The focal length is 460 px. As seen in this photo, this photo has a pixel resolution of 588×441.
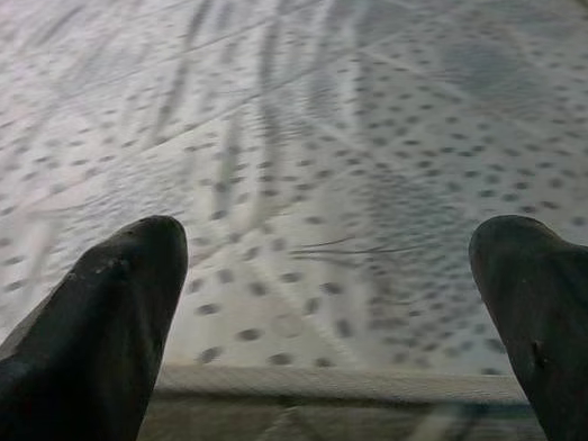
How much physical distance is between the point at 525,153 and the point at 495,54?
127 mm

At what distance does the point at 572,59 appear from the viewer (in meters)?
0.34

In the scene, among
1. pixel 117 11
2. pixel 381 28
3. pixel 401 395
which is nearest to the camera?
pixel 401 395

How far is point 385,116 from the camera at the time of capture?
291mm

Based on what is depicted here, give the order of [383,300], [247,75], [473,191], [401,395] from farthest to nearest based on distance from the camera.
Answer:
[247,75], [473,191], [383,300], [401,395]

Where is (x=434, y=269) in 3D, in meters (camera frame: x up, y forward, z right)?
(-0.022, 0.205, 0.063)

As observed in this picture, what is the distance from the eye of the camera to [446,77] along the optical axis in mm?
324

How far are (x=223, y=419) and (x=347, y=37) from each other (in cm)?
30.9

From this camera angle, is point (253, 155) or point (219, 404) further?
point (253, 155)

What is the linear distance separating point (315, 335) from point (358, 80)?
205mm

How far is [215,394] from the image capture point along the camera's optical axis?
17.7cm

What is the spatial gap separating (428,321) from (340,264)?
46mm

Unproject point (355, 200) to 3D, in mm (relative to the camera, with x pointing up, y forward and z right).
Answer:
(10, 239, 33)

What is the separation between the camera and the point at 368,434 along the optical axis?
0.566 feet

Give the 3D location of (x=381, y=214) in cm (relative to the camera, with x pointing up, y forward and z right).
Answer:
(0.3, 23.1, 4.5)

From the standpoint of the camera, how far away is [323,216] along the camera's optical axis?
0.23m

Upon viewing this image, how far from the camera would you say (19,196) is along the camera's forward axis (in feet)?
0.86

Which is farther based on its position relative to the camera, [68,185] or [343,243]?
[68,185]

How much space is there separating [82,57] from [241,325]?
302 mm

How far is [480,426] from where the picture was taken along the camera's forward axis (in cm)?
16.7

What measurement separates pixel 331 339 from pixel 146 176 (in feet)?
0.48

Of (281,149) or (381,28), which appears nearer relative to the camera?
(281,149)

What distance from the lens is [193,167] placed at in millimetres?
268
